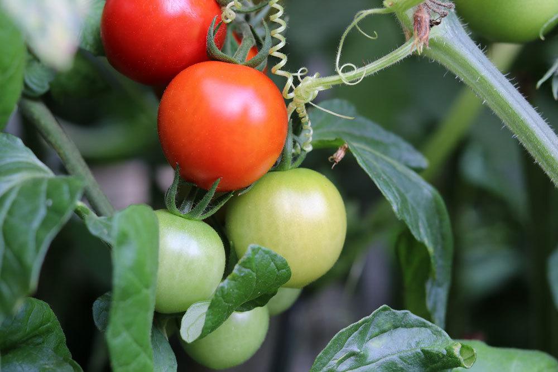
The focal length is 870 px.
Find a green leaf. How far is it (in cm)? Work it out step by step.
Position in the image: (397, 192)
Opposite edges: (337, 100), (444, 319)
Size in the image = sqrt((444 - 337)^2 + (319 - 100)^2) = 244 px
Physical size ≈ 7.8 cm
Distance from the camera = focal length * physical size / size in the image = 870 * 7.8 / 244 = 27.8 cm
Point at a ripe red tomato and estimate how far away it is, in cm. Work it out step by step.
Position in the image: (222, 124)
Opposite edges: (163, 94), (279, 153)
Size in the image = sqrt((279 - 163)^2 + (153 - 94)^2) = 130 px
Physical size ≈ 3.3 cm
Distance from the camera = focal length * physical size / size in the image = 870 * 3.3 / 130 = 22.1 cm
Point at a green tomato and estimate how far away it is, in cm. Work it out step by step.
Position in the image: (291, 221)
Opposite edges: (234, 198), (342, 242)
Size in the image = sqrt((342 - 234)^2 + (242 - 198)^2) = 117 px
Physical size ≈ 3.2 cm
Distance from the camera = focal length * physical size / size in the image = 870 * 3.2 / 117 = 23.8 cm
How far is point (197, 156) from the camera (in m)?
0.225
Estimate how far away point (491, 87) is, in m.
0.244
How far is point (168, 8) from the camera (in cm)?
23.2
